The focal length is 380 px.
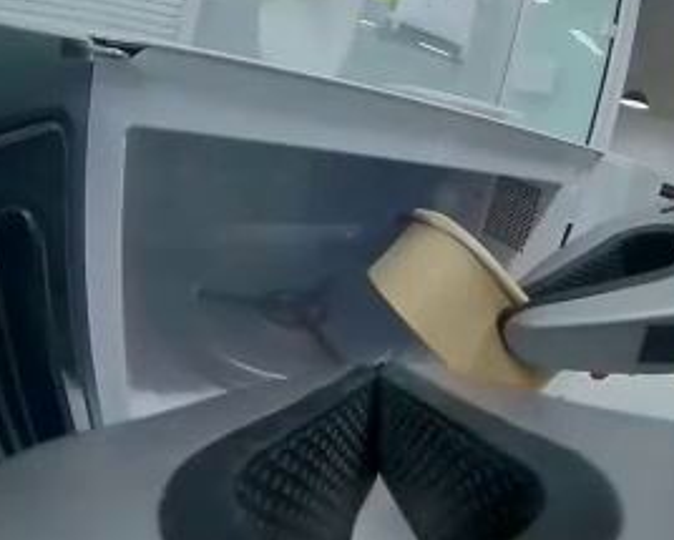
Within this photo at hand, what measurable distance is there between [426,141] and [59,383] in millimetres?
188

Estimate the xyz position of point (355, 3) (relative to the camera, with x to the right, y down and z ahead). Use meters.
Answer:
(0.009, -0.171, 0.205)

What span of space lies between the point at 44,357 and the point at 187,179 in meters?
0.326

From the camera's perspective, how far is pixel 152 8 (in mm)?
652

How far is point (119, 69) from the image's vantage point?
115 mm

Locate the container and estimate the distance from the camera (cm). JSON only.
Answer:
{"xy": [443, 292], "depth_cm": 16.3}

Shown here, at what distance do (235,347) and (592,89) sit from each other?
213.5 cm

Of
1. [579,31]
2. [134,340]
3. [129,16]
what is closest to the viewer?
[134,340]

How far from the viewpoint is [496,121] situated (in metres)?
0.193

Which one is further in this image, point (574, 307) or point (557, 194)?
point (557, 194)

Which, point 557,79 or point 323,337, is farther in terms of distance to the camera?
point 557,79

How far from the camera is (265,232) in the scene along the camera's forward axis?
474 millimetres

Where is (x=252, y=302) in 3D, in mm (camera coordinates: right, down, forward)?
(-80, 32, 366)

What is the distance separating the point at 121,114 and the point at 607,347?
19.9 cm

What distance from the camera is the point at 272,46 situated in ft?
0.709

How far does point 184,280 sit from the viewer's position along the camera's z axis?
370 mm

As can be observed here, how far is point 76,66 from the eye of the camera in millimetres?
89

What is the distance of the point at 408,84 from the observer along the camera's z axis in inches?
41.01
